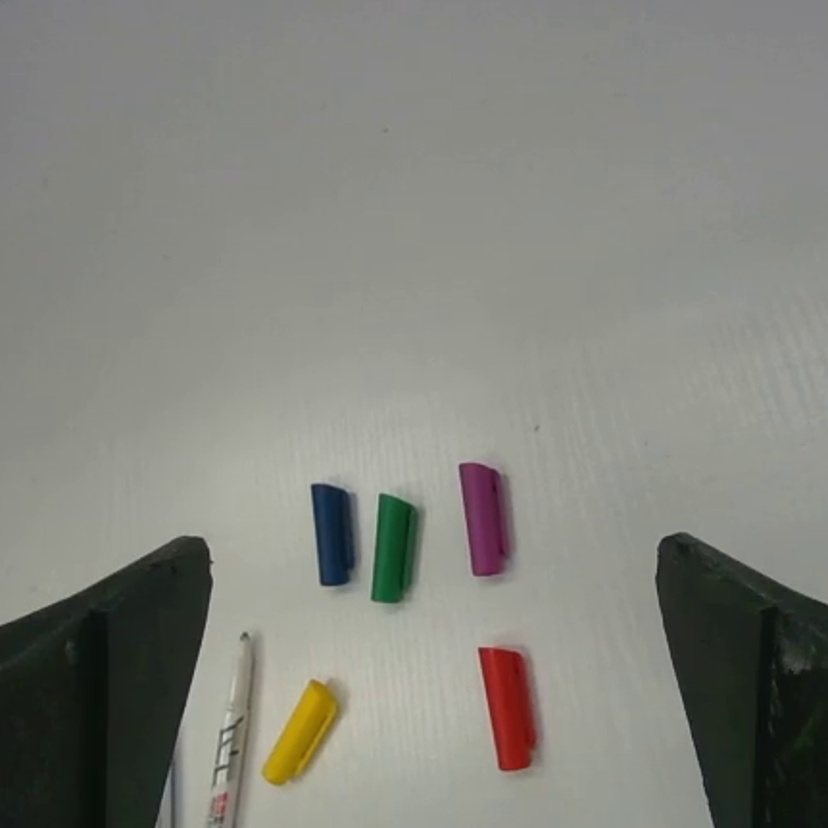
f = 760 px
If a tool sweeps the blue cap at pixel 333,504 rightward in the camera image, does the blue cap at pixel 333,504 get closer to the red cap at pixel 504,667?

yes

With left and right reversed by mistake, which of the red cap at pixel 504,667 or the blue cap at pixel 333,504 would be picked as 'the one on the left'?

the red cap

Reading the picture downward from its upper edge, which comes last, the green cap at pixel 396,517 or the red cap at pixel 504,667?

the red cap

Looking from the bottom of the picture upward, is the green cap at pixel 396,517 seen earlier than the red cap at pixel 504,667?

no

